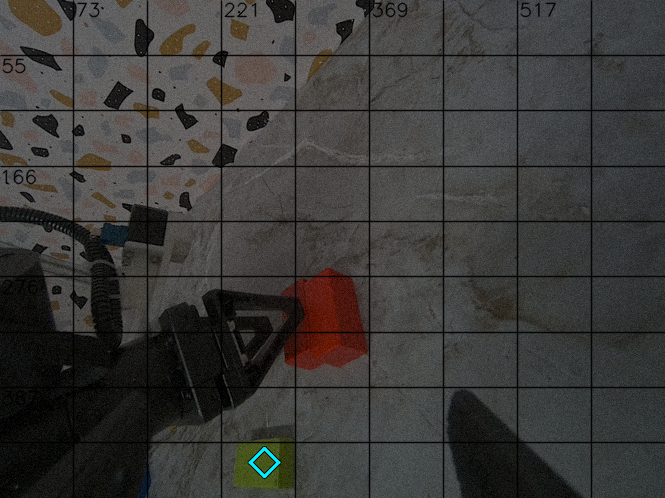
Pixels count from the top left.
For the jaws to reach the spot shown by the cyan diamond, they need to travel 26 mm left, 195 mm down and 97 mm forward.
